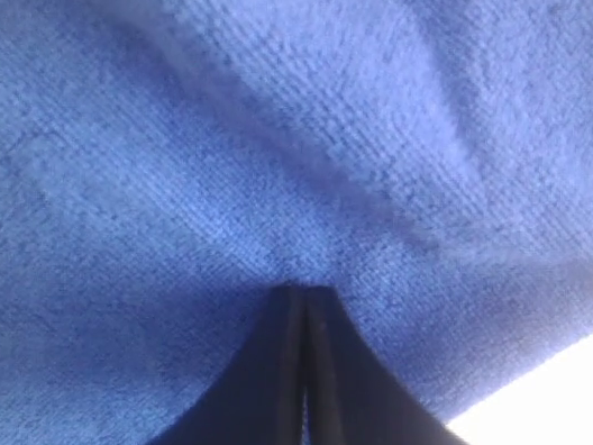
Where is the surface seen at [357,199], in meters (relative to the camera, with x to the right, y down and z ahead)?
(0.011, -0.004, 0.103)

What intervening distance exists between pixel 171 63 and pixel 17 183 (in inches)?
1.28

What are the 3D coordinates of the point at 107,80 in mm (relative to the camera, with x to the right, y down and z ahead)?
(-31, -23, 89)

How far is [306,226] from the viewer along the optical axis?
10.6 cm

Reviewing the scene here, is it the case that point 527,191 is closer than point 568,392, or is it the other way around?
point 527,191

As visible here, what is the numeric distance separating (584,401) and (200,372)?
0.099 metres

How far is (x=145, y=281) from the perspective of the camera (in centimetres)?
10.4

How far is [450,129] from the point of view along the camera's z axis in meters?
0.097

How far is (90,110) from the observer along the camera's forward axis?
9.1cm

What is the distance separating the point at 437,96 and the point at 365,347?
44 millimetres

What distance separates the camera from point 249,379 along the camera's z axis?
83 mm

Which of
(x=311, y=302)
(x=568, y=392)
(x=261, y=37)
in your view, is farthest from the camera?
(x=568, y=392)

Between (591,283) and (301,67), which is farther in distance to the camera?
(591,283)

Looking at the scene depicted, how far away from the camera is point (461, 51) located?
9.2cm

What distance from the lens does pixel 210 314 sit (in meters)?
0.109

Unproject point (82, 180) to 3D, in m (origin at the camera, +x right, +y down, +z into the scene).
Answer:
(-0.036, -0.007, 0.095)

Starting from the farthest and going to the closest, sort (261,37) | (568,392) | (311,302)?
(568,392) > (311,302) > (261,37)

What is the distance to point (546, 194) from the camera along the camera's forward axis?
10.5 cm

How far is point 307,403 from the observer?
0.339 ft

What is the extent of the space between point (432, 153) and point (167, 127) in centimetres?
4.7

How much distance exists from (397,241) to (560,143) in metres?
0.035
